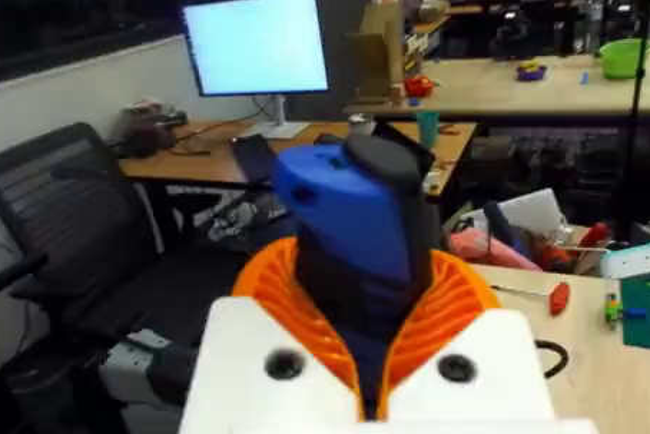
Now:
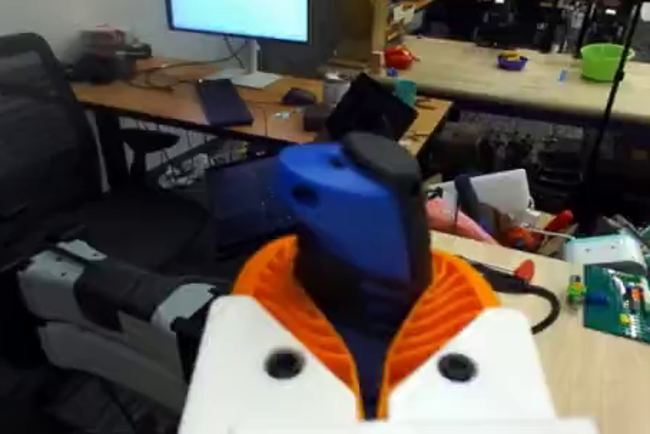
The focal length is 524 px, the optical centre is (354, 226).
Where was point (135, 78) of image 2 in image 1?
[174, 146]
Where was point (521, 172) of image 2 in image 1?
[549, 192]
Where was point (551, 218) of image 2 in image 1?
[586, 232]
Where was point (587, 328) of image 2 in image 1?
[627, 345]
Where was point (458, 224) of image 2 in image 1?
[492, 252]
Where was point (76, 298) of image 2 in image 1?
[149, 383]
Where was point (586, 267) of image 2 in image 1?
[622, 282]
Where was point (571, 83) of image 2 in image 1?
[595, 85]
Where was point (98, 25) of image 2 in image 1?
[137, 101]
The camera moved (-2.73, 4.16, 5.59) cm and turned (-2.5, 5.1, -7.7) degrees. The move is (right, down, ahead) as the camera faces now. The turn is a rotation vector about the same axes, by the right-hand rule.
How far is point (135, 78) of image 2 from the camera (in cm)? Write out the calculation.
Match in image 1: (174, 146)
Lens distortion: small
Without the rotation = (174, 146) rotated by (2.5, -5.1, 7.7) degrees = (133, 92)
Parallax in y = 92 - 78 = 14 px
Pixels from centre = 92 - 226 = -134 px
Depth = (focal length * move down - pixels from centre * move ahead) / parallax = (524 * 4.16 - (-134) * 5.59) / 14 = (2179.84 - (-749.06)) / 14 = 2928.9 / 14 = 209.2 cm
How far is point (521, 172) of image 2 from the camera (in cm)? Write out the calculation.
Match in image 1: (549, 192)
Lens distortion: small
Without the rotation = (549, 192) rotated by (2.5, -5.1, 7.7) degrees = (502, 193)
Parallax in y = 193 - 172 = 21 px
Pixels from centre = 193 - 226 = -33 px
Depth = (focal length * move down - pixels from centre * move ahead) / parallax = (524 * 4.16 - (-33) * 5.59) / 21 = (2179.84 - (-184.47)) / 21 = 2364.31 / 21 = 112.6 cm
